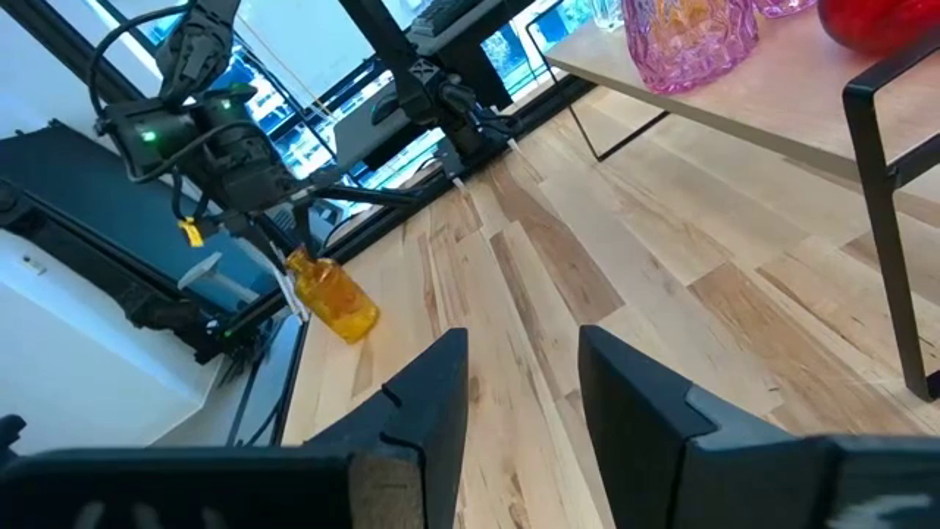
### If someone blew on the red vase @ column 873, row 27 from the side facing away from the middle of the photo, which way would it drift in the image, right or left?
left

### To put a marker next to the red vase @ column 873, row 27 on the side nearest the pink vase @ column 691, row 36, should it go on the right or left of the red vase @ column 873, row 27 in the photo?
left

